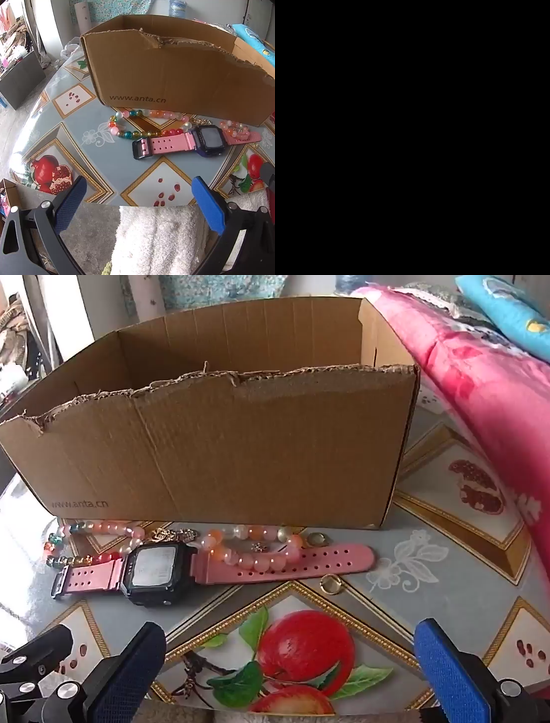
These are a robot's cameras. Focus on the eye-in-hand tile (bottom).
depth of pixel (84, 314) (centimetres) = 128
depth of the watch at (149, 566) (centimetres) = 17
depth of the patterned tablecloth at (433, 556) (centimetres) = 17
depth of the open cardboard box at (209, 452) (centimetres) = 15
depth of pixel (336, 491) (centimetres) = 17
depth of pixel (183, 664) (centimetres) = 14
